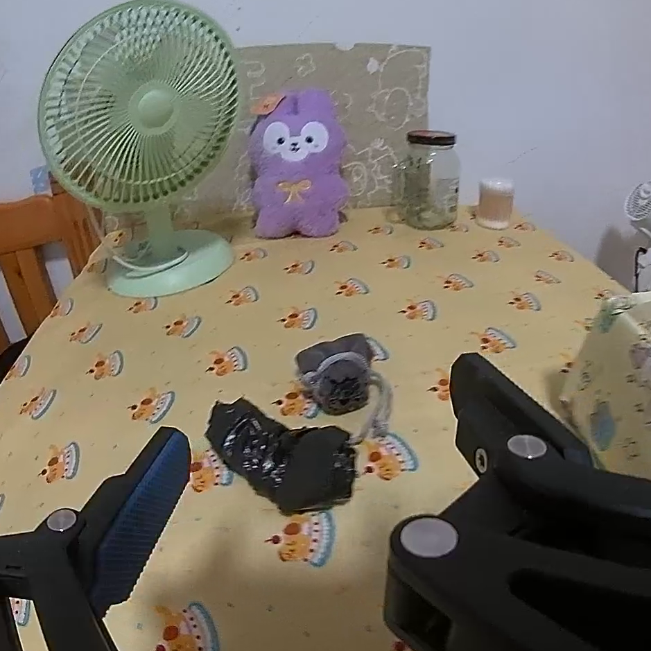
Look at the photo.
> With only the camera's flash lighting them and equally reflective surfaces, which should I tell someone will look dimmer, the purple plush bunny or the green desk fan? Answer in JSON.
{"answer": "the purple plush bunny"}
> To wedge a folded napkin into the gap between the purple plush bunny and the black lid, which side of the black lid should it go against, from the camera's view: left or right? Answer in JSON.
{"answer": "left"}
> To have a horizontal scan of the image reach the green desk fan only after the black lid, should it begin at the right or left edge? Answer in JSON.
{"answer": "right"}
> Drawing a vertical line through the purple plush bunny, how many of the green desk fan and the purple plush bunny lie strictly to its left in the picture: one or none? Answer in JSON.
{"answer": "one"}
